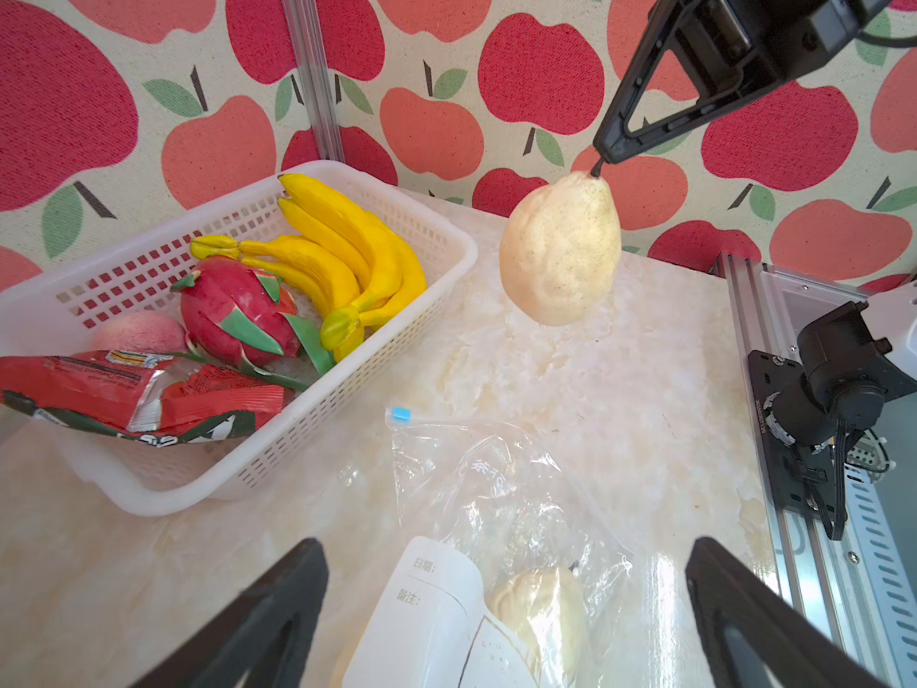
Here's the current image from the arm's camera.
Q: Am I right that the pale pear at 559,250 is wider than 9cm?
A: no
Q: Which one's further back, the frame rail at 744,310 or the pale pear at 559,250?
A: the frame rail
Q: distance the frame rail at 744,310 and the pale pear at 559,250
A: 51.2cm
